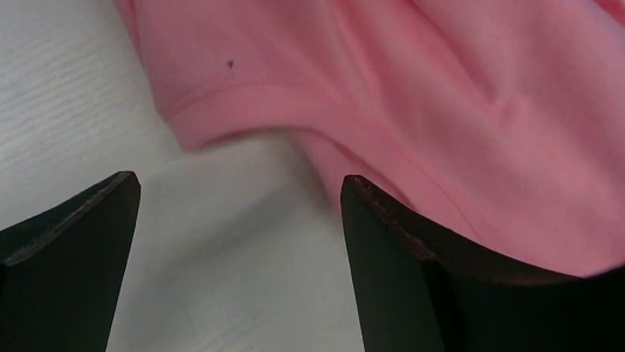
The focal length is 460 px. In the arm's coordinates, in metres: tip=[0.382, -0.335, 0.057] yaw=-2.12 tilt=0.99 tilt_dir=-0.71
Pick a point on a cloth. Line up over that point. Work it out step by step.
Cloth: at (417, 6)
Where the gripper would land: (220, 181)
Error right in the image: about 0.062 m
Error up in the image: about 0.063 m
Image right, in the arm's axes = (cos(yaw), sin(yaw)) = (cos(-2.12), sin(-2.12)) = (-0.522, -0.853)
Image up, in the arm's axes = (-sin(yaw), cos(yaw)) = (0.853, -0.522)
Move = error right * image right + error up * image up = 0.062 * (-0.522, -0.853) + 0.063 * (0.853, -0.522) = (0.021, -0.086) m
Target = tip + move = (0.382, -0.335) + (0.021, -0.086) = (0.403, -0.421) m
Distance to move = sqrt(0.021^2 + (-0.086)^2) = 0.089 m
Already lined up (within 0.02 m)? 0.089 >= 0.02, so no
